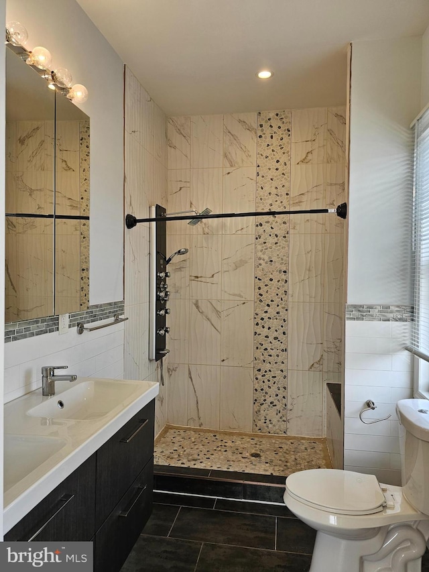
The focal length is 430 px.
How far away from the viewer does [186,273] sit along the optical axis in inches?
144

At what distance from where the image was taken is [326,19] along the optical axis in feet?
7.13

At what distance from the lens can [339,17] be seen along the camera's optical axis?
2.16m

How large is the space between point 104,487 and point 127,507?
29cm

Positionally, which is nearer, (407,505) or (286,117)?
(407,505)

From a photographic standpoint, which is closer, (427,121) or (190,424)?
(427,121)

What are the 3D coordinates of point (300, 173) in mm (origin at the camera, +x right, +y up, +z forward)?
(688, 900, 3449)

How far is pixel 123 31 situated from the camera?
2316 millimetres

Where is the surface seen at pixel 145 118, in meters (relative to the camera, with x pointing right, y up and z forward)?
(-0.49, 1.20, 3.09)

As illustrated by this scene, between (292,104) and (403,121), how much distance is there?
1.16 m

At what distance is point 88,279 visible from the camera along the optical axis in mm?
2195

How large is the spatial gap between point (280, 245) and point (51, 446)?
8.26 feet

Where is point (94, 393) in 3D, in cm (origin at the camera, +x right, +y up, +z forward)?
(-55, -50, 198)

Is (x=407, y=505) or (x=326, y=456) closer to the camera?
(x=407, y=505)

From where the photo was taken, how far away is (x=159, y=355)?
331 centimetres

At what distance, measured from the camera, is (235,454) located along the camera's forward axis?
3156mm

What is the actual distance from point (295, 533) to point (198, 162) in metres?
2.76

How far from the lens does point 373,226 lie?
7.84 feet

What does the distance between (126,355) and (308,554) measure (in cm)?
150

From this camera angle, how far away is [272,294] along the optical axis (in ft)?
11.5

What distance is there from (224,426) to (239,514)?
3.58 ft

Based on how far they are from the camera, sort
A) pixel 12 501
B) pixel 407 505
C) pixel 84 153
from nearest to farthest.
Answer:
pixel 12 501
pixel 407 505
pixel 84 153

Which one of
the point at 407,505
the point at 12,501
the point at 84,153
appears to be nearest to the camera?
the point at 12,501
